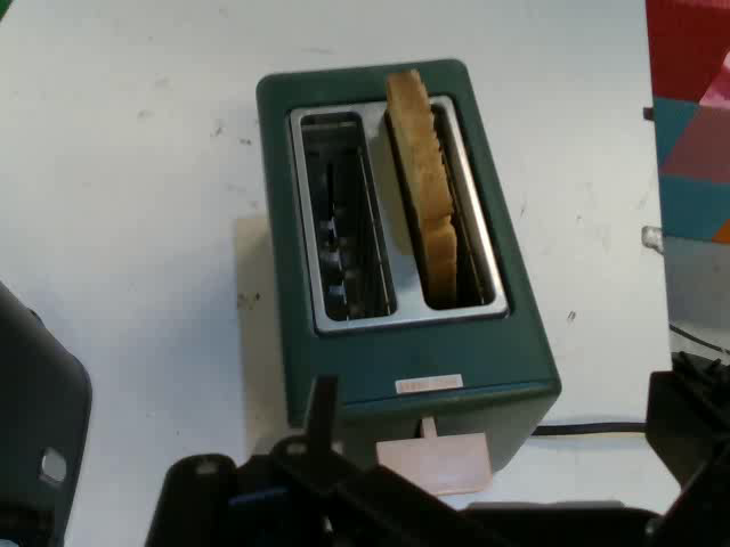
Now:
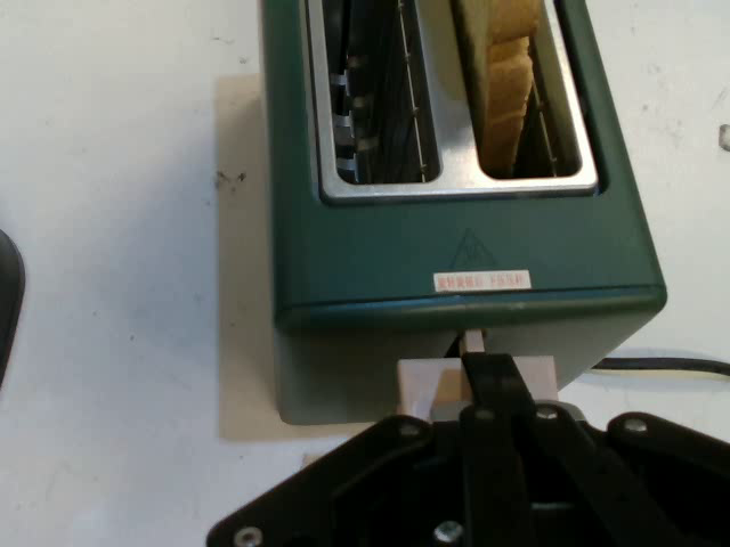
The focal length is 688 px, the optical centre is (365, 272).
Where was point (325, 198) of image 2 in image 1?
[318, 331]
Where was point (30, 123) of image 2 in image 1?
[88, 266]
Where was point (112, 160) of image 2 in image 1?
[154, 291]
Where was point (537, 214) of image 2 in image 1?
[466, 333]
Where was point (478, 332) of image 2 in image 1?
[431, 419]
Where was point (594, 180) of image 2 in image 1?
[505, 306]
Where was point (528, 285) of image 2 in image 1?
[461, 384]
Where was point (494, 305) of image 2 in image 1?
[438, 400]
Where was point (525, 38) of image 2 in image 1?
[448, 216]
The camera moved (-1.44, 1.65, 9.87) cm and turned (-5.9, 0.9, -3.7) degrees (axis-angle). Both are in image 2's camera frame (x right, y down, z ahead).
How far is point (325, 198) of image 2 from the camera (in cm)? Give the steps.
In image 1: (318, 331)
Lens distortion: small
With the camera's turn undone = (318, 331) rotated by (5.9, -0.9, 3.7) degrees = (306, 257)
Parallax in y = 257 - 198 = 59 px
Pixels from centre = 257 - 272 = -15 px
Depth = (focal length * move down - pixels from centre * move ahead) / parallax = (688 * 1.65 - (-15) * 9.87) / 59 = (1135.2 - (-148.05)) / 59 = 1283.25 / 59 = 21.8 cm
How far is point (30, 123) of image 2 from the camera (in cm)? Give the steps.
In image 1: (88, 266)
Lens distortion: small
With the camera's turn undone = (88, 266) rotated by (5.9, -0.9, 3.7) degrees = (76, 176)
Parallax in y = 176 - 123 = 53 px
Pixels from centre = 176 - 272 = -96 px
Depth = (focal length * move down - pixels from centre * move ahead) / parallax = (688 * 1.65 - (-96) * 9.87) / 53 = (1135.2 - (-947.52)) / 53 = 2082.72 / 53 = 39.3 cm
